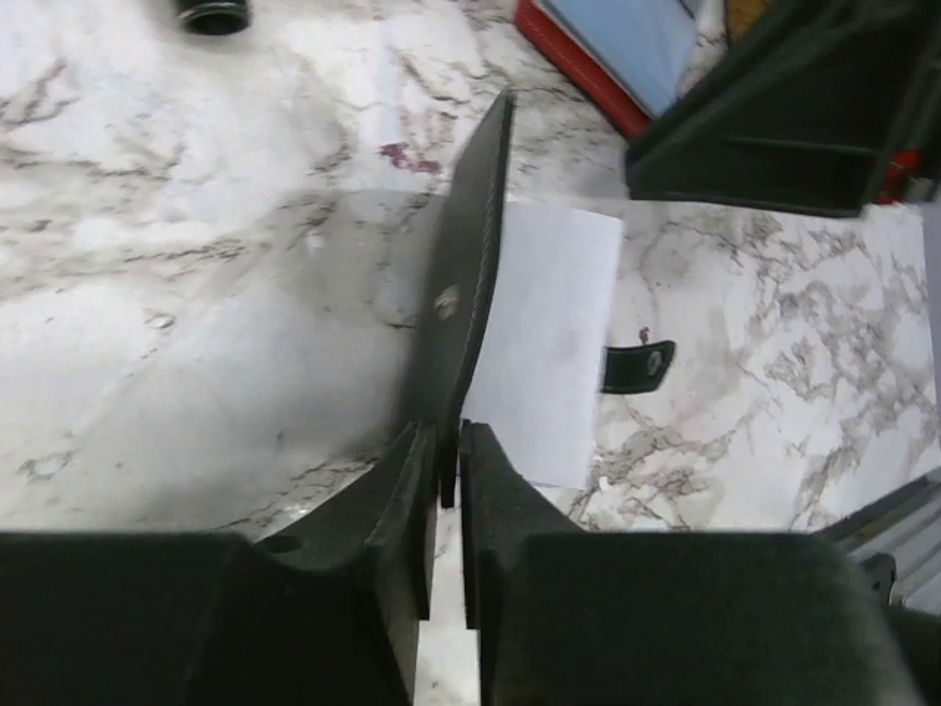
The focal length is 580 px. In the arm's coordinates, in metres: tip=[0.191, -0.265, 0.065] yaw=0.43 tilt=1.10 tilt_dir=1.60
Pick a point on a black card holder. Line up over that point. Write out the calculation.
Black card holder: pixel (463, 265)
Where the gripper would land: (449, 433)
Error right in the image ≈ 0.005 m
Error up in the image ≈ 0.045 m
Image right, in the arm's axes = (cos(yaw), sin(yaw)) = (cos(0.43), sin(0.43)) = (0.909, 0.417)
Image up, in the arm's axes = (-sin(yaw), cos(yaw)) = (-0.417, 0.909)
Move = error right × image right + error up × image up = 0.005 × (0.909, 0.417) + 0.045 × (-0.417, 0.909) = (-0.014, 0.043) m
Target = tip + move = (0.191, -0.265) + (-0.014, 0.043) = (0.177, -0.222) m
Distance to move = √((-0.014)² + 0.043²) = 0.045 m
Lined up before moving (within 0.02 m)? 0.045 ≥ 0.02, so no
